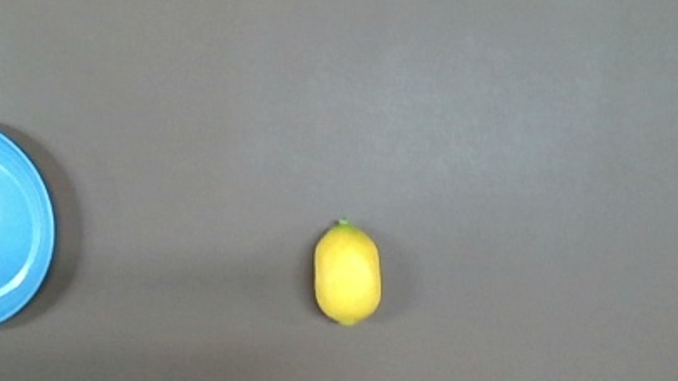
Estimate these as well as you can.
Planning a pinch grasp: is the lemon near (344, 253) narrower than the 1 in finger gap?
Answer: nope
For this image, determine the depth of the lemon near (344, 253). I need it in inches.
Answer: 21 in
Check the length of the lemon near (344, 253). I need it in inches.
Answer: 3 in
